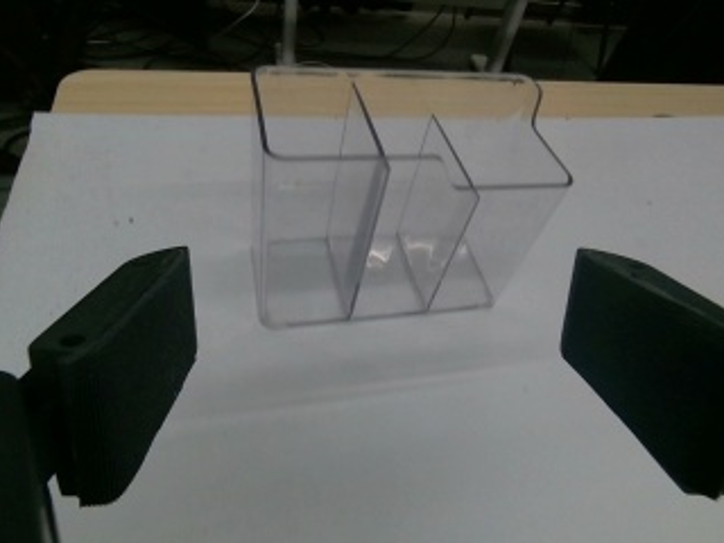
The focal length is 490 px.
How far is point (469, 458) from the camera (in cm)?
20.9
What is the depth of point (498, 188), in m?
0.202
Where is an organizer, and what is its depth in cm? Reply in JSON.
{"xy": [412, 179], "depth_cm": 19.6}
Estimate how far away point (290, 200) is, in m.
0.197
